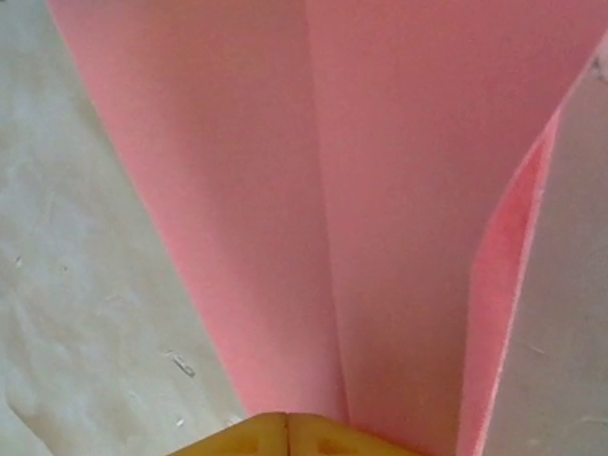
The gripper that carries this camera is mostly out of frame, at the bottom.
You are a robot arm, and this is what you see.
### Is the target, the paper seen at (x=411, y=138), left or right of where the fingers are?
right

### up or down, tool frame, gripper line to the paper seen at (x=411, y=138), how far
Round it.
2 inches up

